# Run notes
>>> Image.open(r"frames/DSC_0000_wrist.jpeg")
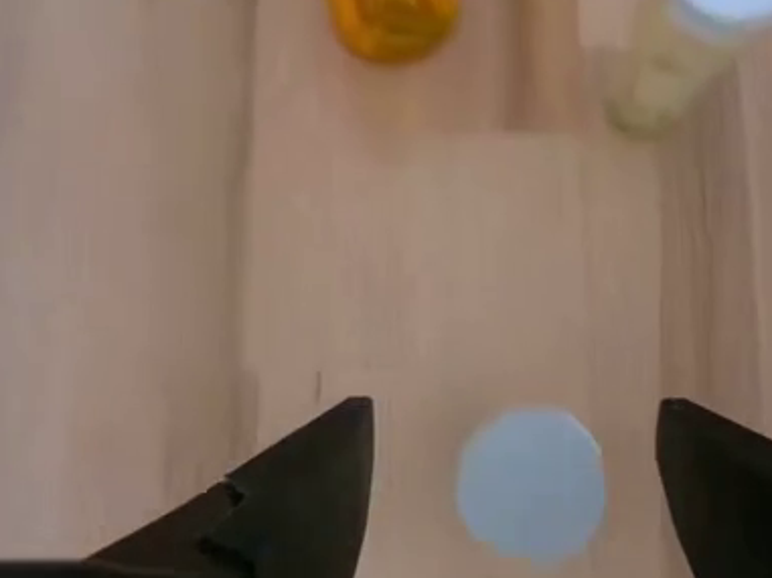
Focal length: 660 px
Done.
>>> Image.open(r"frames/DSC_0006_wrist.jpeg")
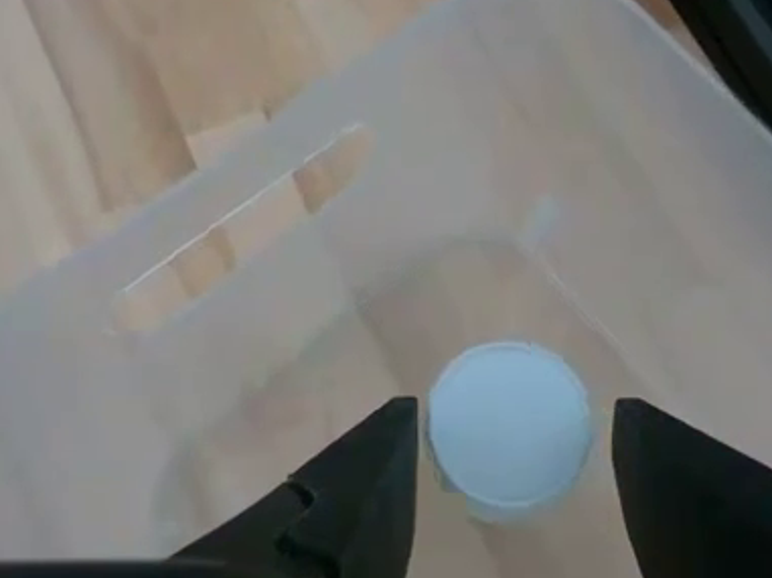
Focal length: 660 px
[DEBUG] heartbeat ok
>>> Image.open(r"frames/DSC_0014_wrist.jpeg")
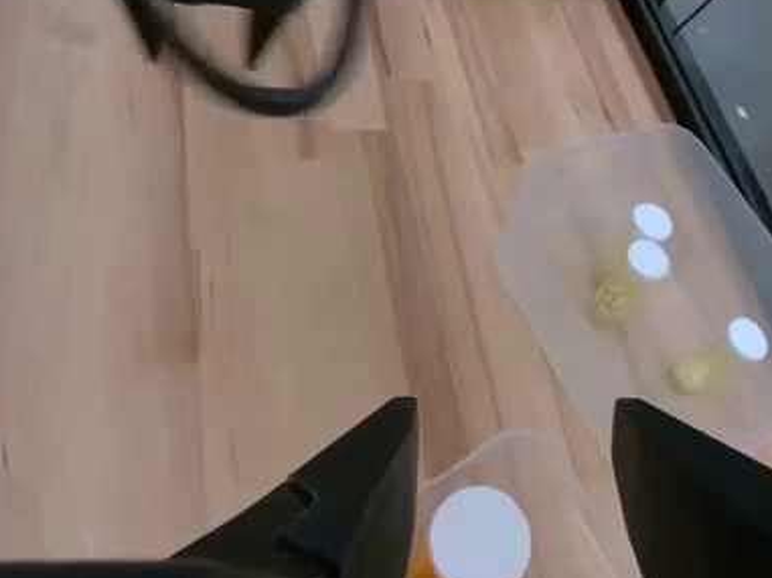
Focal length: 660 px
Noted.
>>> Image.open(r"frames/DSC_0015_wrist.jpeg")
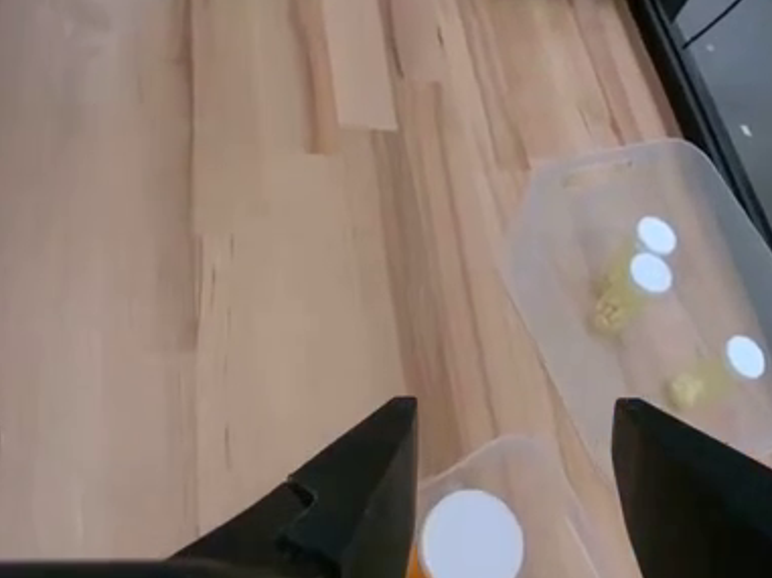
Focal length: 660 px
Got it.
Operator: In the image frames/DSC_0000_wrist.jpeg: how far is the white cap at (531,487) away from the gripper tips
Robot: approx 1.2 centimetres
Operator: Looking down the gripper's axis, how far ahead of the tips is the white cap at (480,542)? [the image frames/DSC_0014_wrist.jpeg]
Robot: Looks like 12.8 centimetres.
